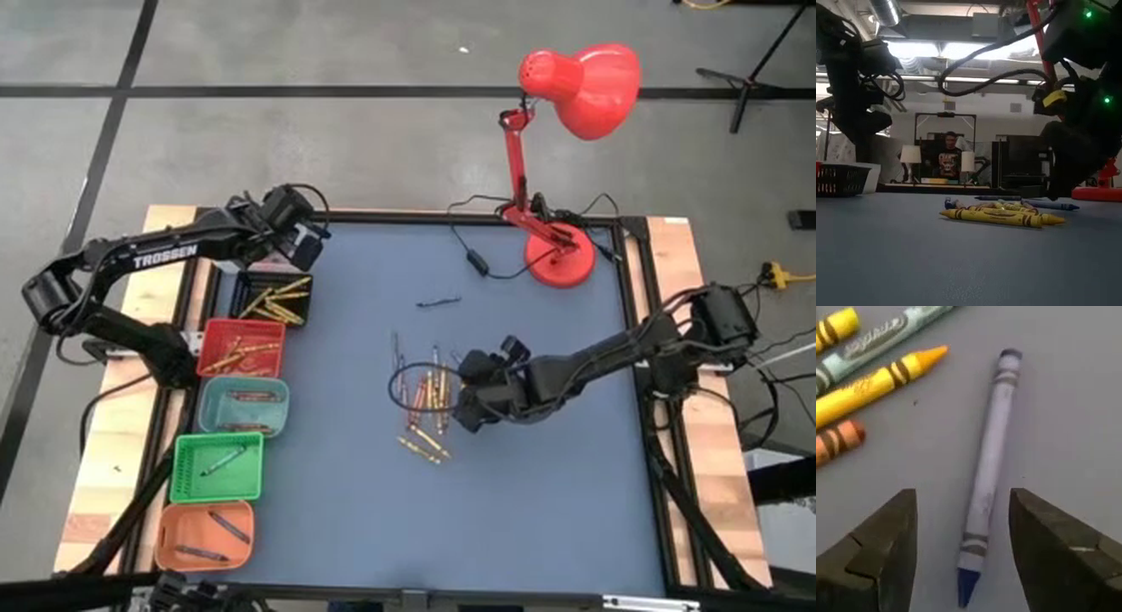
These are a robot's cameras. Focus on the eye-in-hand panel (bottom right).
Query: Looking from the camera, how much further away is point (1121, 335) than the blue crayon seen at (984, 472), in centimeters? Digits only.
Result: 3.2
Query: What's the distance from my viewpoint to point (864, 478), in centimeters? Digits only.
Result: 11.9
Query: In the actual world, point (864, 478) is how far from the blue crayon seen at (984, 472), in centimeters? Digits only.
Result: 4.0
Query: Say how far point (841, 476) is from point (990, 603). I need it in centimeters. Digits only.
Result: 6.5
